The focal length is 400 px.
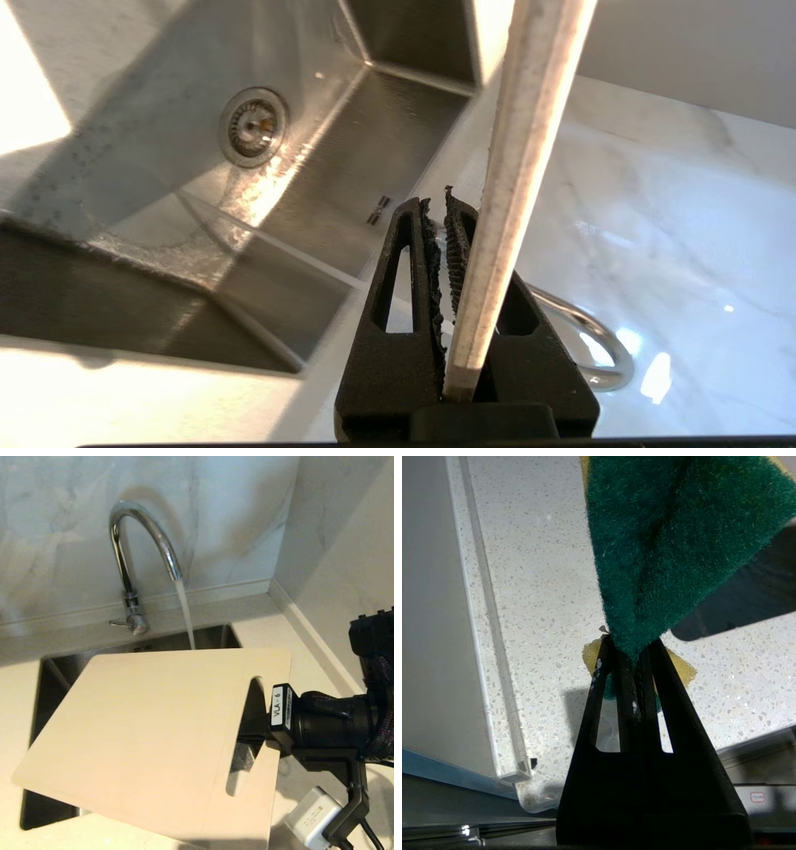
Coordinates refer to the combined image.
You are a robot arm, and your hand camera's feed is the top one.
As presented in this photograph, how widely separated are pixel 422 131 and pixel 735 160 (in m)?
0.481

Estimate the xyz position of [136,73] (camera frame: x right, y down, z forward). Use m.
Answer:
(-0.271, -0.157, 0.411)

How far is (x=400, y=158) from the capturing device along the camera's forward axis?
631 mm

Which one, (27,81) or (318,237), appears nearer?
(27,81)

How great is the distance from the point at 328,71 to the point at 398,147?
0.164m

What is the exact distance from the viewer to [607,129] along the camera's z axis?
67.2cm

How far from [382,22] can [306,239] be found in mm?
352

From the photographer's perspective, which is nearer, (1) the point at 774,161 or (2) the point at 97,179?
(2) the point at 97,179

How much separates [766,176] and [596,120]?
0.824 feet

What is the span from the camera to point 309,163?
0.658 meters

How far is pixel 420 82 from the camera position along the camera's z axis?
67.5 cm

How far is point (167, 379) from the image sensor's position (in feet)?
1.053

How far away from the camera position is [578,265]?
59.6cm

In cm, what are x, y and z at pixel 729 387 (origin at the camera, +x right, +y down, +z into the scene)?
(41.8, 20.4, 49.5)

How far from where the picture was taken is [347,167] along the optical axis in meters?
0.642

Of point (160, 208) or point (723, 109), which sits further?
point (723, 109)

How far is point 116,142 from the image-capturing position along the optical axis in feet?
1.376
